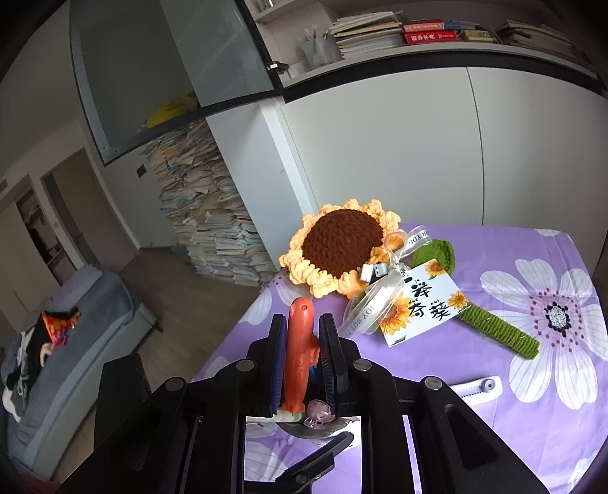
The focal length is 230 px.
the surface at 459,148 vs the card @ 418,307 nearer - the card @ 418,307
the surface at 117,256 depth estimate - 2.797 metres
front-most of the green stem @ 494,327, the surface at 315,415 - the surface at 315,415
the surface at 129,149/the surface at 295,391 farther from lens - the surface at 129,149
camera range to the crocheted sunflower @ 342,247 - 0.328 metres
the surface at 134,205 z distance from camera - 2.349 metres
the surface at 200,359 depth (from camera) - 1.017 metres
